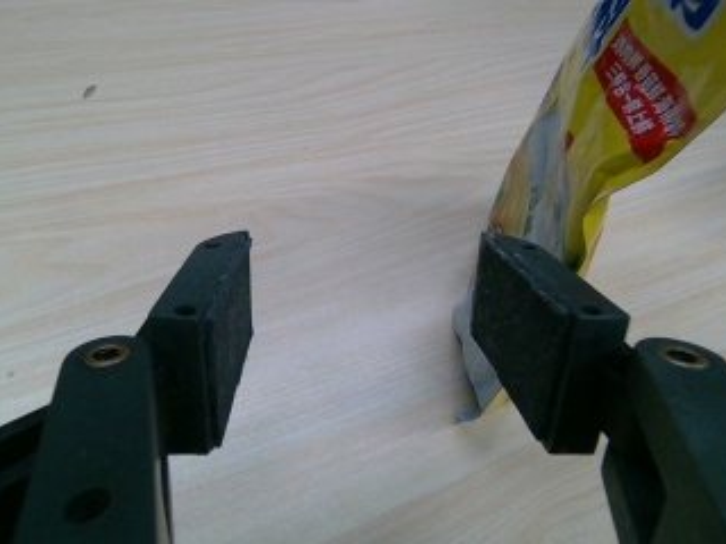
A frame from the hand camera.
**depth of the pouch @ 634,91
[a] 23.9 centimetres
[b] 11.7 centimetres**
b

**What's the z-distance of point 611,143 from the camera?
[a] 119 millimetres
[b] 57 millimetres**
a

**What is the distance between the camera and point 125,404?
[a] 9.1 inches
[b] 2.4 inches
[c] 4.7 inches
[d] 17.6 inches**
b

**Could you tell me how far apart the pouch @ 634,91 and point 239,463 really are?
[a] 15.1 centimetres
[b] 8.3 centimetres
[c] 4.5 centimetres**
a

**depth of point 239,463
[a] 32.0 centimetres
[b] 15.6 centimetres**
b

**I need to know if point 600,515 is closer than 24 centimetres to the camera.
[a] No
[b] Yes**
b

